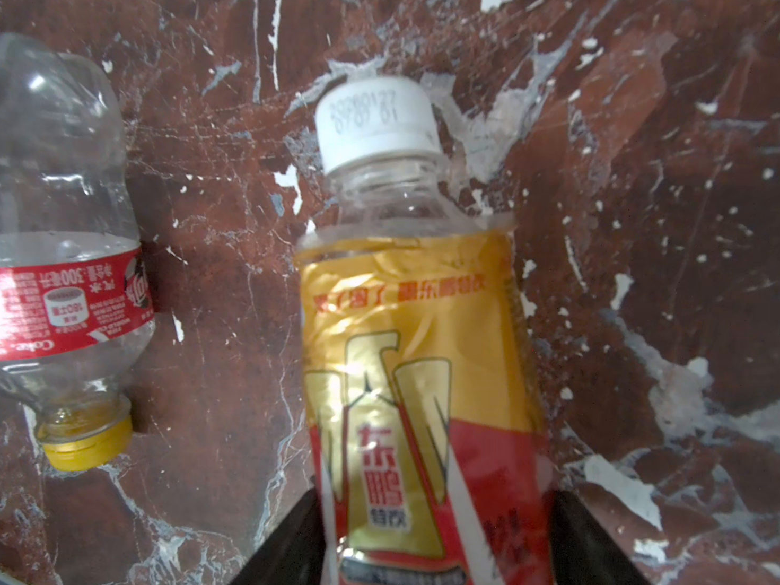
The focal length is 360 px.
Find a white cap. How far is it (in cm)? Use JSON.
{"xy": [375, 114], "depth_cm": 8.0}
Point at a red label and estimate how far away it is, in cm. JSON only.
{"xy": [32, 311], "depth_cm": 12.4}
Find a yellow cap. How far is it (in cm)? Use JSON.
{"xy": [88, 452], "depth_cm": 16.1}
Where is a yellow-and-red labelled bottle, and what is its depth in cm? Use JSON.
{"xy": [424, 410], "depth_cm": 6.8}
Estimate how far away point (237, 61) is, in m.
0.139
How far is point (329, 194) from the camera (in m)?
0.133
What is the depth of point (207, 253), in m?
0.155
